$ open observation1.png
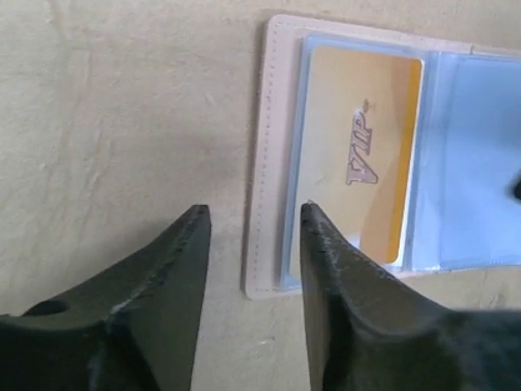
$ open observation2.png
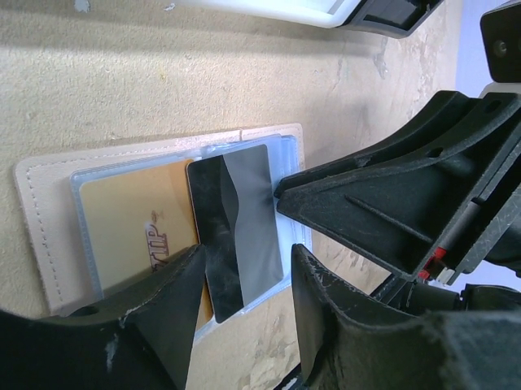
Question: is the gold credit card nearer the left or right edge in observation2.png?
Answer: Left.

